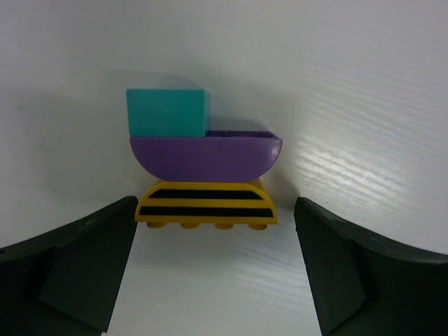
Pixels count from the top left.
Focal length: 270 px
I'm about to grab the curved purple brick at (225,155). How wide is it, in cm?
1.9 cm
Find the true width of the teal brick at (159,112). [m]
0.018 m
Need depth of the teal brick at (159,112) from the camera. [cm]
10.8 cm
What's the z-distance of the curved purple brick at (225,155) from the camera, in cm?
11.1 cm
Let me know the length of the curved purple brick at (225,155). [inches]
2.3 in
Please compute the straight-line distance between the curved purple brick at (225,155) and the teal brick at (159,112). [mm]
31 mm
